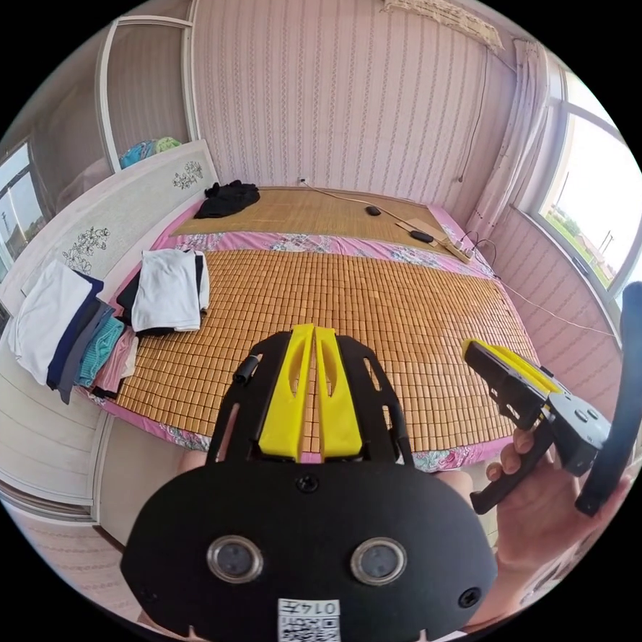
Need the closer of the point at (x=159, y=240) and the point at (x=263, y=289) to the camera.
[A] the point at (x=263, y=289)
[B] the point at (x=159, y=240)
A

Need the closer of the point at (x=446, y=410) and the point at (x=255, y=153) to the camera.
[A] the point at (x=446, y=410)
[B] the point at (x=255, y=153)
A

Need the closer of the point at (x=395, y=214) and the point at (x=154, y=297) to the camera.
[A] the point at (x=154, y=297)
[B] the point at (x=395, y=214)
A

i need the depth for the point at (x=429, y=444)
[A] 0.496 meters
[B] 0.950 meters
A

Work out how far the point at (x=429, y=444) is from the point at (x=154, y=297).
[A] 1.005 meters
[B] 0.694 meters
[C] 1.456 meters
A

